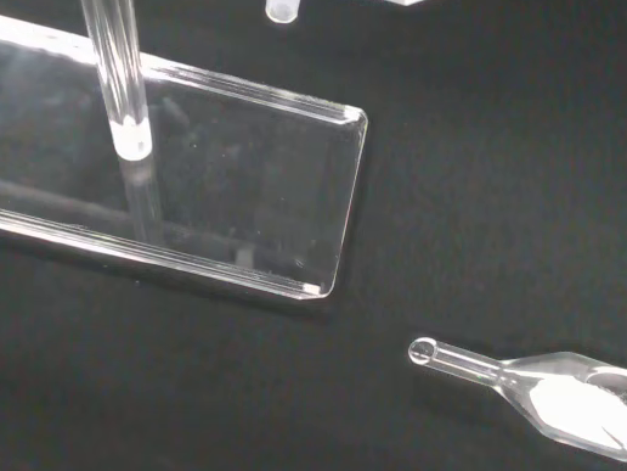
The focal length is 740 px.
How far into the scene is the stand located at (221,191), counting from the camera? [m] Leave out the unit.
0.327

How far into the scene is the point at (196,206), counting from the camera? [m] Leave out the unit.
0.323

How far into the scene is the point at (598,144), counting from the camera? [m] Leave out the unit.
0.365

